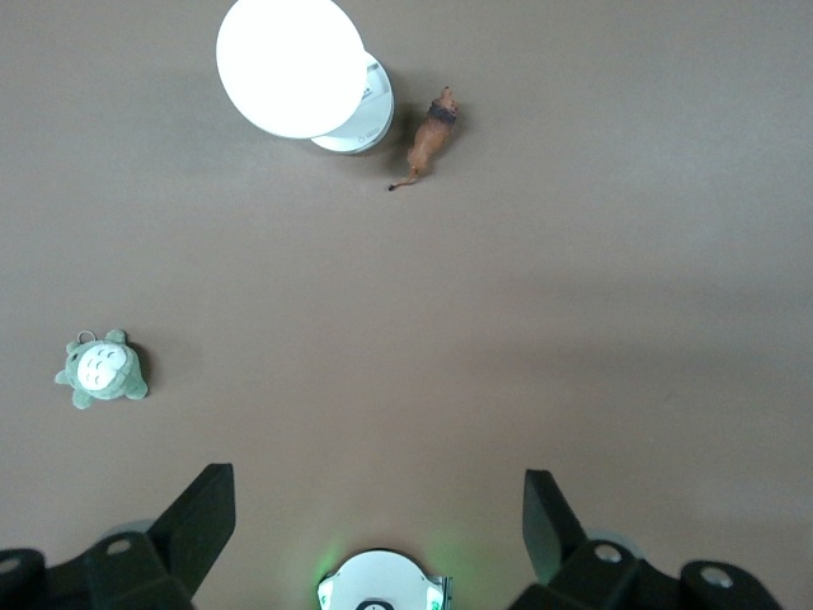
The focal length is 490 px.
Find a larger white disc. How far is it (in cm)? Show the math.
Pixel: (290, 65)
Endpoints: (217, 69), (366, 69)
Size in the image = 366 - 217 = 149 px
Real size ≈ 11.5 cm
Distance from the camera = focal length · real size / size in the image = 490 · 11.5 / 149 = 37.8 cm
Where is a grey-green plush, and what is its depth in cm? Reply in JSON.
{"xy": [103, 369], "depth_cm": 61.9}
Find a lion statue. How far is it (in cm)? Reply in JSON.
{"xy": [431, 139], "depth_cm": 55.3}
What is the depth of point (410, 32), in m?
0.58
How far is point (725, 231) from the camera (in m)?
0.62
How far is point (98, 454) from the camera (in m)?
0.71
